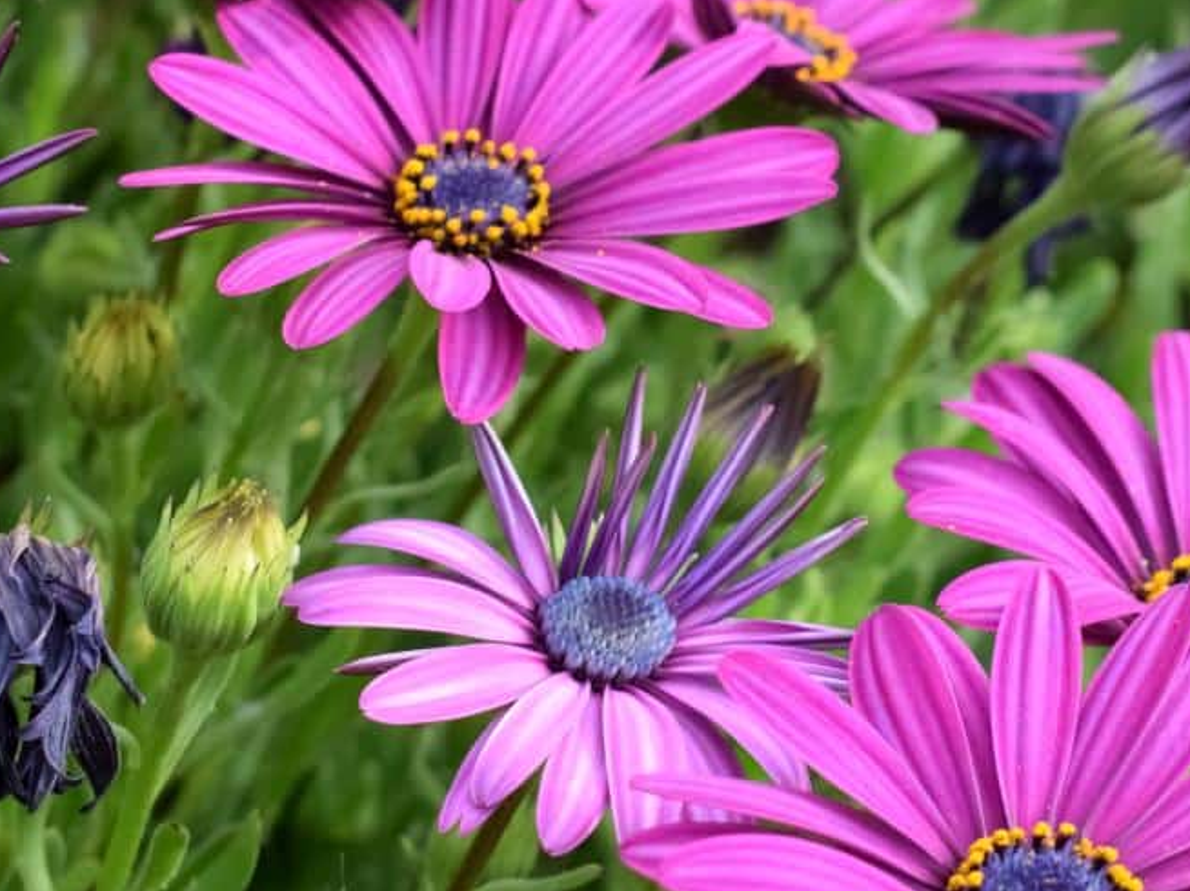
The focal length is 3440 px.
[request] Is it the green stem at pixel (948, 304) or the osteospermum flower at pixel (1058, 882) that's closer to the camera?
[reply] osteospermum flower
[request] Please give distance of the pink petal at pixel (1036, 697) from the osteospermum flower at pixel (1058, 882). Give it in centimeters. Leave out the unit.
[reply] 1.6
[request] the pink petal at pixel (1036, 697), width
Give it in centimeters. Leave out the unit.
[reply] 0.7
